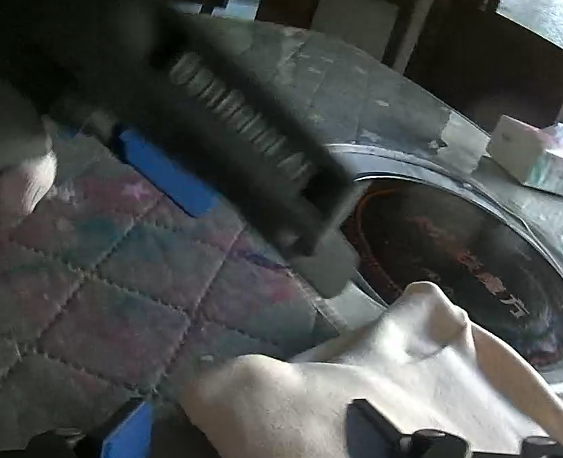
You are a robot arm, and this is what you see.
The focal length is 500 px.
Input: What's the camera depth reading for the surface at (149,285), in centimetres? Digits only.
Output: 23.6
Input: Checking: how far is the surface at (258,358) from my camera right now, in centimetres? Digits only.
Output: 17.8
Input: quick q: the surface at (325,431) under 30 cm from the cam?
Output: Yes
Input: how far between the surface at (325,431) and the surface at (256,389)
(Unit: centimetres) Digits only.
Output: 2.8
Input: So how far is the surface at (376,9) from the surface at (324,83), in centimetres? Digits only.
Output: 226.9
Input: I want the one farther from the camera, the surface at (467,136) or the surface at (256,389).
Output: surface at (467,136)
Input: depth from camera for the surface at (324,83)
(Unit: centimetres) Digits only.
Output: 60.8
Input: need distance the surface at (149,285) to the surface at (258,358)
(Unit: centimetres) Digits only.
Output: 8.2
